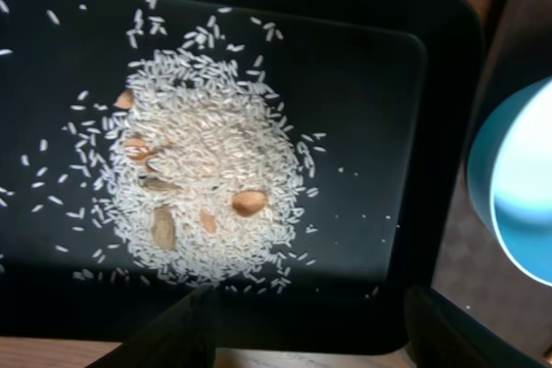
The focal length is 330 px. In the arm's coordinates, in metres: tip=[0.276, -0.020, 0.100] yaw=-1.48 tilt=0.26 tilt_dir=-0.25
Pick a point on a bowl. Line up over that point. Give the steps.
Bowl: pixel (550, 173)
Spot straight below the gripper: (293, 203)
Offset right in the image ~ 0.161 m
Offset up in the image ~ 0.018 m
Image right, in the arm's axes = (cos(yaw), sin(yaw)) = (cos(-1.48), sin(-1.48)) = (0.091, -0.996)
Image up, in the arm's axes = (-sin(yaw), cos(yaw)) = (0.996, 0.091)
Move = offset right * image right + offset up * image up = 0.161 * (0.091, -0.996) + 0.018 * (0.996, 0.091) = (0.033, -0.159) m
Goal = tip + move = (0.276, -0.020) + (0.033, -0.159) = (0.309, -0.179) m
Distance to move = sqrt(0.033**2 + (-0.159)**2) = 0.162 m
Lined up already (within 0.02 m)? 0.162 >= 0.02, so no
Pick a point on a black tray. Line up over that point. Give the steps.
Black tray: pixel (348, 67)
Spot straight below the gripper: (293, 203)
Offset right in the image ~ 0.030 m
Offset up in the image ~ 0.078 m
Image right, in the arm's axes = (cos(yaw), sin(yaw)) = (cos(-1.48), sin(-1.48)) = (0.091, -0.996)
Image up, in the arm's axes = (-sin(yaw), cos(yaw)) = (0.996, 0.091)
Move = offset right * image right + offset up * image up = 0.030 * (0.091, -0.996) + 0.078 * (0.996, 0.091) = (0.080, -0.023) m
Goal = tip + move = (0.276, -0.020) + (0.080, -0.023) = (0.356, -0.043) m
Distance to move = sqrt(0.080**2 + (-0.023)**2) = 0.083 m
Lined up already (within 0.02 m)? 0.083 >= 0.02, so no
